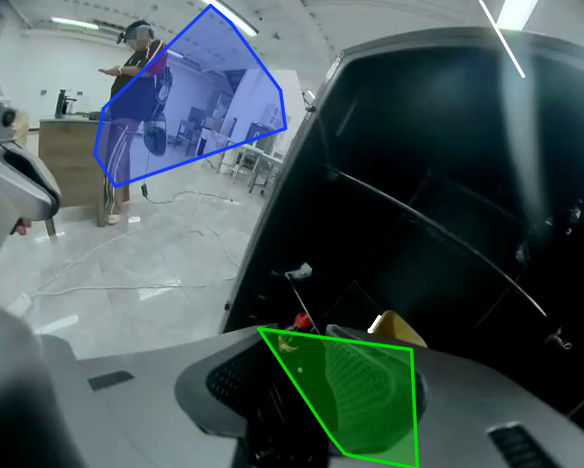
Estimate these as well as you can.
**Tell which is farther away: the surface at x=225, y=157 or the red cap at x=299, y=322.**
The surface at x=225, y=157

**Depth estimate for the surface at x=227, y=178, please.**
Around 3.34 meters

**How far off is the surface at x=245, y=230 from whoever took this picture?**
Around 1.84 meters

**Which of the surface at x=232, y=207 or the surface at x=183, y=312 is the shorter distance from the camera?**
The surface at x=183, y=312

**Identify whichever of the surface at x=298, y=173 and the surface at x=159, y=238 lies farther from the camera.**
The surface at x=159, y=238

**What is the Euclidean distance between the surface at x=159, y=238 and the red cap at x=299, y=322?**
Around 1.35 meters

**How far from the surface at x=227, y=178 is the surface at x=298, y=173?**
Around 3.55 meters

